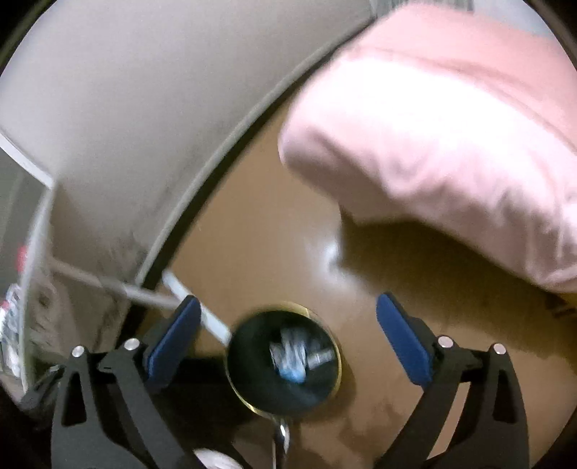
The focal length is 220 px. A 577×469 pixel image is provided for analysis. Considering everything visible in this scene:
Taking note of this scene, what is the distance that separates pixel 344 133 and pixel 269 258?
1.584 feet

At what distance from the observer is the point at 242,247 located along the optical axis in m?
0.74

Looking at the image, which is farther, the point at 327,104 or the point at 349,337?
the point at 349,337

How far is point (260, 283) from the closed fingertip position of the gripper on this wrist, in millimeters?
550

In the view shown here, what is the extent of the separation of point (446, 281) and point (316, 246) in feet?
1.29

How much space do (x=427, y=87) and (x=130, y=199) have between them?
88.7 centimetres

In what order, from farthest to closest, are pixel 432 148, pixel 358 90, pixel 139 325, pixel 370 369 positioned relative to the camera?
pixel 139 325, pixel 370 369, pixel 358 90, pixel 432 148

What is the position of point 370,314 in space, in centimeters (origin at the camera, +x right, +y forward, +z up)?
(21.3, 52.6, -19.4)

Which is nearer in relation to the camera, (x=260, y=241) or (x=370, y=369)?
(x=370, y=369)

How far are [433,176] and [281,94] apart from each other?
1.05 metres

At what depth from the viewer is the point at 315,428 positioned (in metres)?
0.43

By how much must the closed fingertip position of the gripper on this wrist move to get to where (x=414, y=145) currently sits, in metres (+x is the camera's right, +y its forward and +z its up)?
(0.164, 0.108, 0.160)

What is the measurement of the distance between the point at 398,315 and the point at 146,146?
83.5cm

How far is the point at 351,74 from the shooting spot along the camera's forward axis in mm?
332

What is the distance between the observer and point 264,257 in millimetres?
695

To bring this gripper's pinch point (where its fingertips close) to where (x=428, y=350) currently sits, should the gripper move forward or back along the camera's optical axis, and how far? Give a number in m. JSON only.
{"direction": "back", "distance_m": 0.064}

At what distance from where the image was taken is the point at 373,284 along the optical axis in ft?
1.82

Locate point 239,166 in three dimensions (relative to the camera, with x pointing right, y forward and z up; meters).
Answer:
(-0.214, 0.920, 0.322)

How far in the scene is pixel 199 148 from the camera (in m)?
0.80

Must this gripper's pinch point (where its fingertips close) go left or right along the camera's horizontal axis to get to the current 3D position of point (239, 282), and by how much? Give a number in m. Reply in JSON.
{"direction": "left", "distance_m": 0.154}

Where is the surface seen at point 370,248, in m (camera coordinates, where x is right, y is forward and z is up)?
(0.231, 0.596, -0.024)

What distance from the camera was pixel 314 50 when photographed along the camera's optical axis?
3.402ft

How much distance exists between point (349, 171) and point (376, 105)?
0.390 feet

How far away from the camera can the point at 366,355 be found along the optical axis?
19.11 inches

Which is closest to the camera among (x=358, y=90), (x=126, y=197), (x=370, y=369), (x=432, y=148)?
(x=432, y=148)

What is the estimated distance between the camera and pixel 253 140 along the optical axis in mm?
979

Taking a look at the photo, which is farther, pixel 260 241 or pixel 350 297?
pixel 260 241
